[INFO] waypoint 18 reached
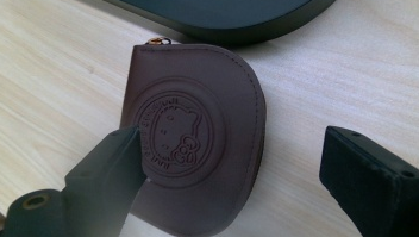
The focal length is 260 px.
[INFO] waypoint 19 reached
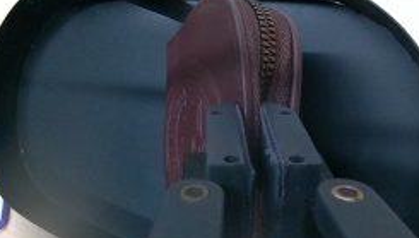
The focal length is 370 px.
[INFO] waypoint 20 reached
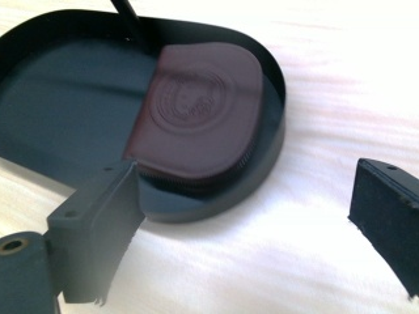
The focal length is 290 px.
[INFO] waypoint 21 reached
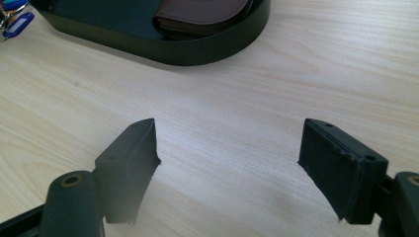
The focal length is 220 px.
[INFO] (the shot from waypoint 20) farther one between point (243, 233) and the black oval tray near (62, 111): black oval tray near (62, 111)
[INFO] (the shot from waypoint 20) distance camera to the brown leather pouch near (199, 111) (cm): 18.9
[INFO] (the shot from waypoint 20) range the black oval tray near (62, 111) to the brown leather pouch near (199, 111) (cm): 14.7
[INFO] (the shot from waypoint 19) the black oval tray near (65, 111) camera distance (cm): 26.8
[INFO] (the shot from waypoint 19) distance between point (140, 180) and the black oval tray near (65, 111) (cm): 8.6
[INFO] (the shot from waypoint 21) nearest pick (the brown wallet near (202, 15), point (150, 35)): brown wallet near (202, 15)
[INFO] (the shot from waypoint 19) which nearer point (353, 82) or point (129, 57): point (353, 82)
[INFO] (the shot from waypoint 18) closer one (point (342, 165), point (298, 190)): point (342, 165)
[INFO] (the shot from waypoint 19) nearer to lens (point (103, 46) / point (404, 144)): point (404, 144)
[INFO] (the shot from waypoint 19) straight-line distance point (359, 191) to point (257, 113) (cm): 4.4
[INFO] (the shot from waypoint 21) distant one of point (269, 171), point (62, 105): point (62, 105)
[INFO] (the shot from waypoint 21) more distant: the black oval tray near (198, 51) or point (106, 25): point (106, 25)
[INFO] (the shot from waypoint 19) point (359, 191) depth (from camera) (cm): 7.2
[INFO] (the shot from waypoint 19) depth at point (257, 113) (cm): 10.9
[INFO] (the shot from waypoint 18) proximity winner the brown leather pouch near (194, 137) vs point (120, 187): point (120, 187)
